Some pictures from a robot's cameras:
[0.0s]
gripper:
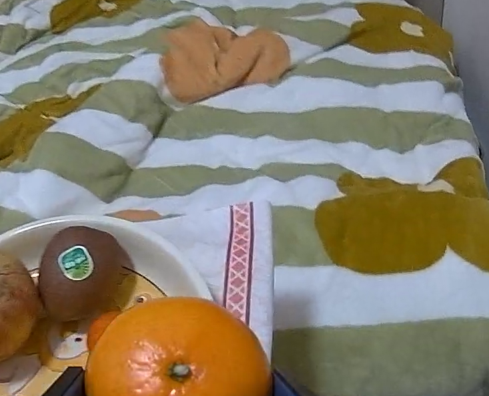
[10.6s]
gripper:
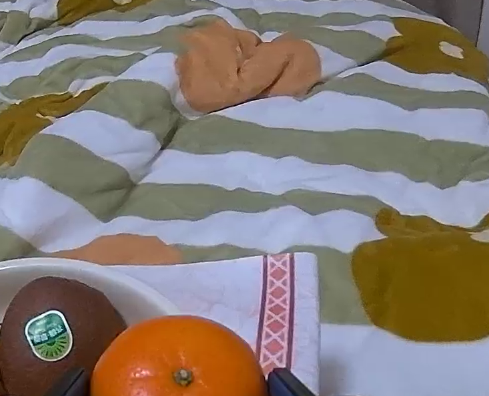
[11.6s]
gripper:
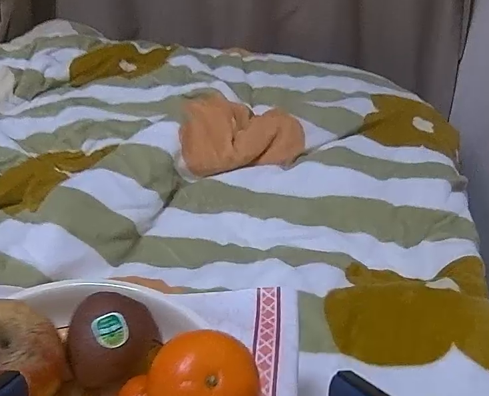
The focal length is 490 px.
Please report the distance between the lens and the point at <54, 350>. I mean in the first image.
around 28.3 centimeters
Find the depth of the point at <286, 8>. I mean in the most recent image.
around 127.2 centimeters
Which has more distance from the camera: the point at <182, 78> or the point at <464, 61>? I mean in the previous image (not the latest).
the point at <464, 61>
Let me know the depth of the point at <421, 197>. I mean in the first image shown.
around 49.1 centimeters
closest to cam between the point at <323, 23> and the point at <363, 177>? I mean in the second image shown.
the point at <363, 177>
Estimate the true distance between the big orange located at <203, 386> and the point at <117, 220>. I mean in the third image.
around 46.6 centimeters
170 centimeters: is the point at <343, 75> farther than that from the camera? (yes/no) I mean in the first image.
no
